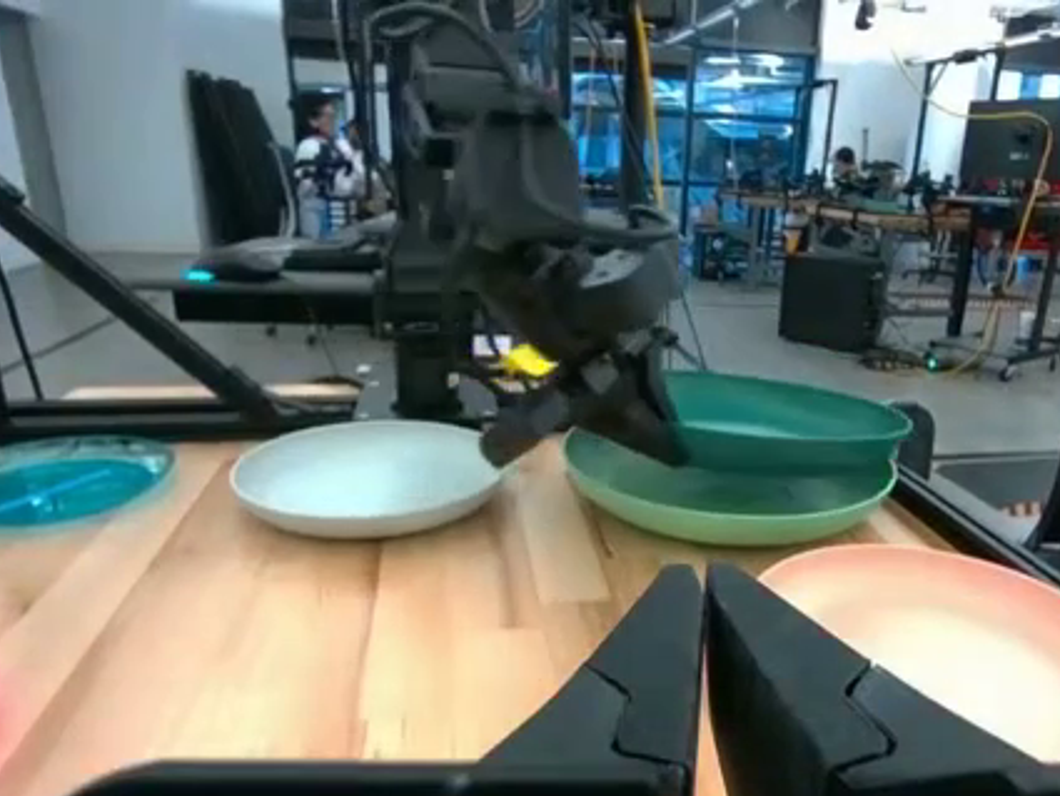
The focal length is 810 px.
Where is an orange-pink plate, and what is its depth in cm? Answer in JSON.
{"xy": [973, 632], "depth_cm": 45.6}
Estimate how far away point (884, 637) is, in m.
0.45
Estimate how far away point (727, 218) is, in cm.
525.1
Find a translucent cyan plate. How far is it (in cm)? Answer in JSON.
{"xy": [48, 482], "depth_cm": 56.4}
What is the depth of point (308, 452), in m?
0.61
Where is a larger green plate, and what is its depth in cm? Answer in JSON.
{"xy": [692, 502], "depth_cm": 55.5}
